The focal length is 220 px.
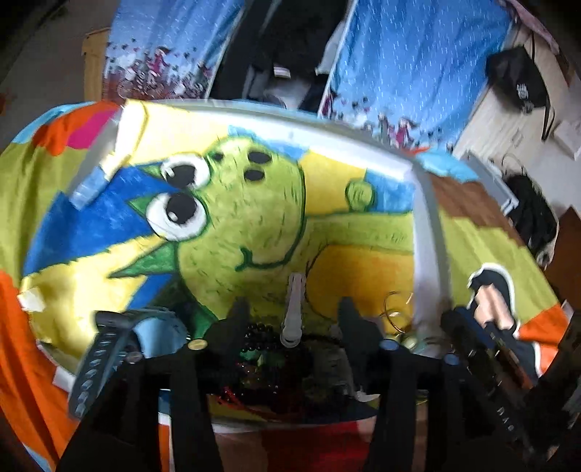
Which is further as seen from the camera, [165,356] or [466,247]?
[466,247]

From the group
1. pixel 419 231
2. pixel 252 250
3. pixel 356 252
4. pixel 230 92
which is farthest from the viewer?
pixel 230 92

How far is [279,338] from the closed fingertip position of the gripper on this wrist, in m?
0.03

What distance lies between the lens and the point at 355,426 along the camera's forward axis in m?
0.15

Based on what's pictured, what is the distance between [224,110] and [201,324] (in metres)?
0.20

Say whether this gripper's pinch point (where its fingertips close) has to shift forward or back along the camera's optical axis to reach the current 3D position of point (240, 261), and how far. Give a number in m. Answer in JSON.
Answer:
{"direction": "forward", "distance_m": 0.036}

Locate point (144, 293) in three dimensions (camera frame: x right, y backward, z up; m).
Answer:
(-0.112, -0.140, -0.037)

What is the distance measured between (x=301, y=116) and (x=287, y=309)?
184 mm

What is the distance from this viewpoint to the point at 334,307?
170 millimetres

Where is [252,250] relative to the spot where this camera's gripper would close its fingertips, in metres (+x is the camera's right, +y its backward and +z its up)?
(-0.030, -0.042, 0.030)

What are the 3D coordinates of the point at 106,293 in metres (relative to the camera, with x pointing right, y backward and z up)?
(-0.149, -0.130, -0.039)

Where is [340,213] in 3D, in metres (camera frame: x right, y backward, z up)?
(0.046, -0.203, 0.029)

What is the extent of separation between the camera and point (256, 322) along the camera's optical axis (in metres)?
0.15

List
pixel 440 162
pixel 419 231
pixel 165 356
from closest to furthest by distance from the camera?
pixel 165 356
pixel 419 231
pixel 440 162

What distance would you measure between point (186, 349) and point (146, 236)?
124mm

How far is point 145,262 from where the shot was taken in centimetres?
14.8

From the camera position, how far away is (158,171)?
175mm

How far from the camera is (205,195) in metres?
0.18

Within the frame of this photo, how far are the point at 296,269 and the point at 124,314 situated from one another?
12.7 cm

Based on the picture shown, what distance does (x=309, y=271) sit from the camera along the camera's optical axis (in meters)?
0.18

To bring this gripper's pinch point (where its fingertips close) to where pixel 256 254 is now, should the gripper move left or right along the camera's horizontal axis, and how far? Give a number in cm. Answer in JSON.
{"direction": "left", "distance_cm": 2.7}

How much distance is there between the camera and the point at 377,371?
68mm

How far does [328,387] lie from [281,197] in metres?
0.16

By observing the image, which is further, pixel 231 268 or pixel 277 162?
pixel 277 162

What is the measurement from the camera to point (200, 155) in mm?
190

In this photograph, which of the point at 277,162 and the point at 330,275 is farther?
the point at 277,162

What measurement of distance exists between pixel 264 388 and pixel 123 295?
127mm
